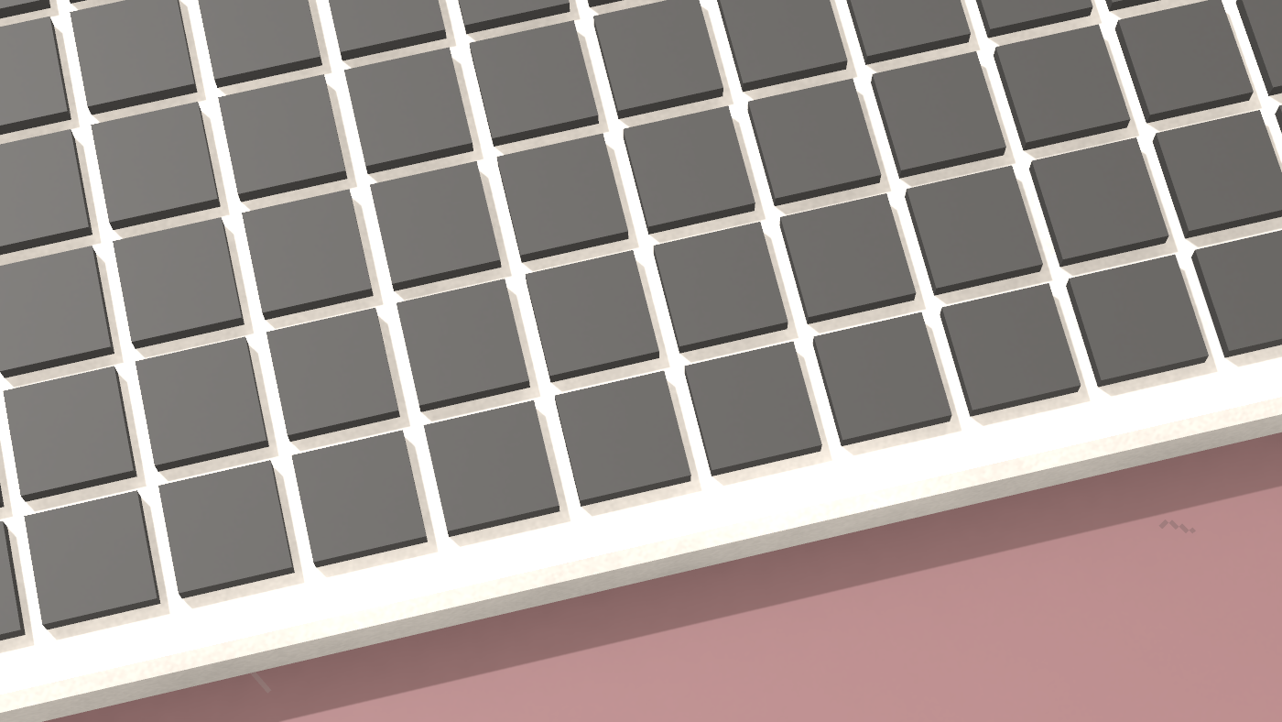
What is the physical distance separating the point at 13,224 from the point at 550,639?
9.8 centimetres

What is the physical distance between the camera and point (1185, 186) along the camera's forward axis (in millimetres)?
386

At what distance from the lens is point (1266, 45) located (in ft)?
1.292

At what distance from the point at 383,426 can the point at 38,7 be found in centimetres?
8.5

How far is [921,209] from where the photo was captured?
1.263 feet

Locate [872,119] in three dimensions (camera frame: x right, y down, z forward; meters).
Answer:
(0.034, -0.036, 0.393)

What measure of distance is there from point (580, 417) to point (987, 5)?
0.089 meters

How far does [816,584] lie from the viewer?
1.259ft

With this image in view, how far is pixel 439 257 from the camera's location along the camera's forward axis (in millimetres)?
383

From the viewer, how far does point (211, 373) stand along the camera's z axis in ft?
1.236

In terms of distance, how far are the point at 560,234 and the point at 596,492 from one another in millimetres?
39

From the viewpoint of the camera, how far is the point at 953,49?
39.7 cm

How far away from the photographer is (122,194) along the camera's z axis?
1.267 feet

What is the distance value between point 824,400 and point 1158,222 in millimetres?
56

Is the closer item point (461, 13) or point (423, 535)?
point (423, 535)

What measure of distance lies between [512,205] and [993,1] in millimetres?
79

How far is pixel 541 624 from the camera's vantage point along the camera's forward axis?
0.382 m

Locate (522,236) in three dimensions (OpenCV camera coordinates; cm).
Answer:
(-1.7, -1.8, 38.4)

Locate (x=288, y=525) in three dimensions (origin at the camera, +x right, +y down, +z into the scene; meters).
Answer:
(-0.049, 0.023, 0.372)
